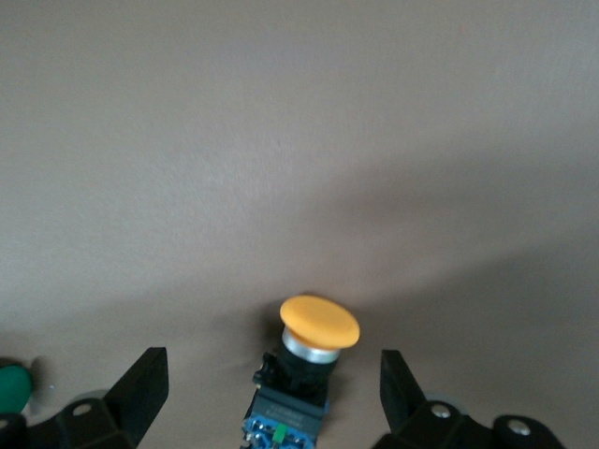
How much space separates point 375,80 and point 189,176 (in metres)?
0.107

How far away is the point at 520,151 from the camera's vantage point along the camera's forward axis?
0.171 metres

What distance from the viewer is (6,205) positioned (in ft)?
0.682

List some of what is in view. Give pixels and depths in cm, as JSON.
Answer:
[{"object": "yellow button", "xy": [314, 361], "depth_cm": 16.5}]

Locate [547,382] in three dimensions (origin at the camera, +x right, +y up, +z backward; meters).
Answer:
(0.123, -0.079, -0.180)

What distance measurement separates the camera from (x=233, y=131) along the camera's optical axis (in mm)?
187

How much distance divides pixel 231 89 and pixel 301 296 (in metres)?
0.113

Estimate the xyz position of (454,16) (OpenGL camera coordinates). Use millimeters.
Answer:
(72, 99, -168)

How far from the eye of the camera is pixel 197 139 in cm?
19.0

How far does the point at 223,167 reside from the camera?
19.0 centimetres

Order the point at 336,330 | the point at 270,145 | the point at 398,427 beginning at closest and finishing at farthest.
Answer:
the point at 398,427
the point at 336,330
the point at 270,145

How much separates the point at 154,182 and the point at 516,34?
193 millimetres

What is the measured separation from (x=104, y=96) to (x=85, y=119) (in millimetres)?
17

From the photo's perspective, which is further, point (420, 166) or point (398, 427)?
point (420, 166)

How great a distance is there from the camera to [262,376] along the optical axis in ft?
0.576

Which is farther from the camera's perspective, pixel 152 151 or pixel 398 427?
pixel 152 151

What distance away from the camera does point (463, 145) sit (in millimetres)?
174

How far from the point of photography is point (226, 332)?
0.655 ft
